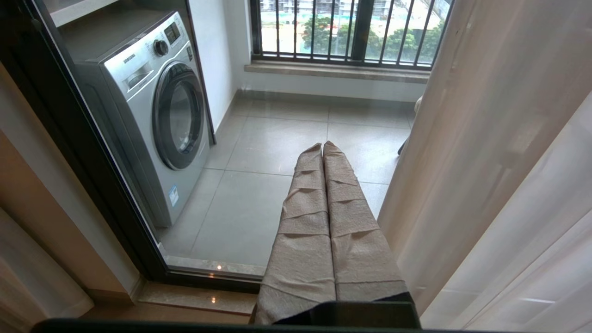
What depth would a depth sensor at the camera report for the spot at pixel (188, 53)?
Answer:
approximately 1.305 m
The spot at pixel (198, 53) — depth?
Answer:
approximately 1.430 m
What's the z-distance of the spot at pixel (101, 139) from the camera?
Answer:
approximately 0.745 m
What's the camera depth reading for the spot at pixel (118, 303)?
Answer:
approximately 1.114 m
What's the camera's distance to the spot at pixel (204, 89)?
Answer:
approximately 1.533 m
